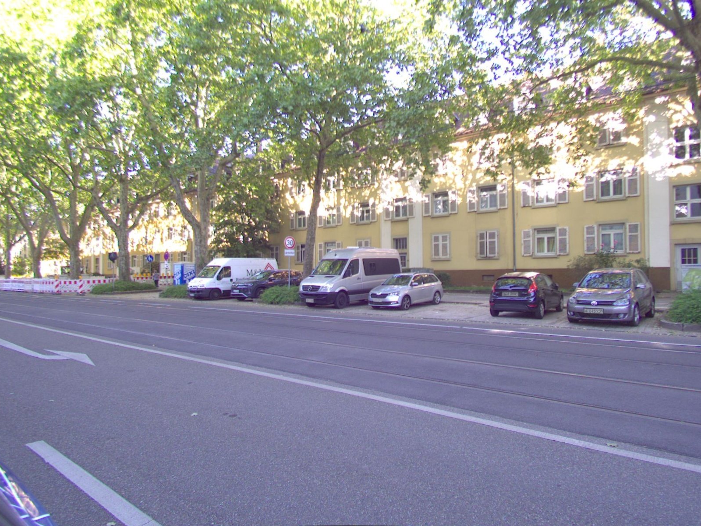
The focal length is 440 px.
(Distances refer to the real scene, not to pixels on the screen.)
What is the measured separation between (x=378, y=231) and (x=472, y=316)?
1867 cm

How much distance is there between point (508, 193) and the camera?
1074 inches

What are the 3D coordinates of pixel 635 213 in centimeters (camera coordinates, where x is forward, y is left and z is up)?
(2308, -1511, 255)

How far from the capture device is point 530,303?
45.0 ft

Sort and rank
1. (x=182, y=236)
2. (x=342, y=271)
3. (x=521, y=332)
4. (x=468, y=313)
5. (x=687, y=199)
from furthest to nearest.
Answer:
1. (x=182, y=236)
2. (x=687, y=199)
3. (x=342, y=271)
4. (x=468, y=313)
5. (x=521, y=332)

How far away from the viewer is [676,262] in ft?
71.8

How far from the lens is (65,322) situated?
13251 millimetres

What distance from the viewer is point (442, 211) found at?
100 ft

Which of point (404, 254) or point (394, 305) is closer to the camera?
point (394, 305)

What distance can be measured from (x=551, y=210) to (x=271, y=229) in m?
21.5

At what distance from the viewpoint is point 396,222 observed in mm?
32350

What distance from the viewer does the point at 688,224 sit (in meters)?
21.5

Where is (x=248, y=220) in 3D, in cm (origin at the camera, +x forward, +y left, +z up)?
(4055, 947, 382)

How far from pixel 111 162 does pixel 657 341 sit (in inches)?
1354

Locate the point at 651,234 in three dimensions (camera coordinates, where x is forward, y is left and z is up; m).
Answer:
(22.48, -15.53, 1.44)

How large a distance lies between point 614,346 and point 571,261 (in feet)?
61.0

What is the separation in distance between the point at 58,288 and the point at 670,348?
127ft

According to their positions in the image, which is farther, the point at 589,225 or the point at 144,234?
the point at 144,234

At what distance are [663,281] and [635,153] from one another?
6695 mm

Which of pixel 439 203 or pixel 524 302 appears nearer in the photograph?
pixel 524 302

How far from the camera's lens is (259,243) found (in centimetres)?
3988

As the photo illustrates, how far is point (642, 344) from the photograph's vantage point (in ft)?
27.1

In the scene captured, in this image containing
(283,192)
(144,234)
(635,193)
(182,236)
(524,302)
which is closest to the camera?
(524,302)
